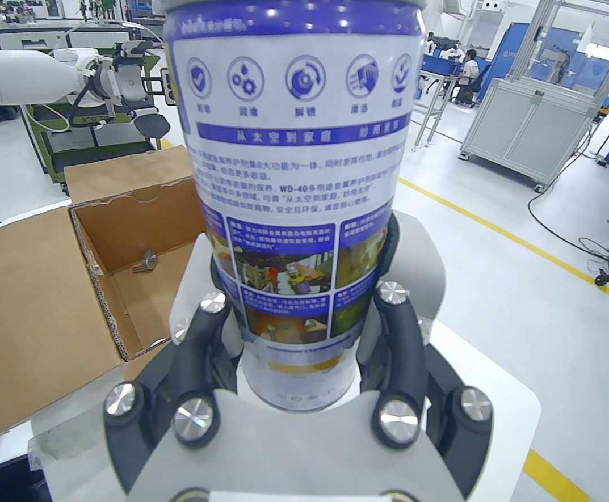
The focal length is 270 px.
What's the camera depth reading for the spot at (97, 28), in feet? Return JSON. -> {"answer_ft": 4.3}
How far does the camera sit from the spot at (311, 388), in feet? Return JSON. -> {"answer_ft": 0.4}
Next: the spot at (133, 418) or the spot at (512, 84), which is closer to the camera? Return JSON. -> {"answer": "spot at (133, 418)"}
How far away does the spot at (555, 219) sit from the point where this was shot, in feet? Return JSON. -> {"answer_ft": 7.3}
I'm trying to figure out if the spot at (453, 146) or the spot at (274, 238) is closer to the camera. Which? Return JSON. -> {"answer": "spot at (274, 238)"}
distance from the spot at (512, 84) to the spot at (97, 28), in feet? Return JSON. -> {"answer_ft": 11.1}
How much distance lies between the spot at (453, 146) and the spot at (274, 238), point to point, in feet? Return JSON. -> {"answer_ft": 12.9}
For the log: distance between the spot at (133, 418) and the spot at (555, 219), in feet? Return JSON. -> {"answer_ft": 10.2}
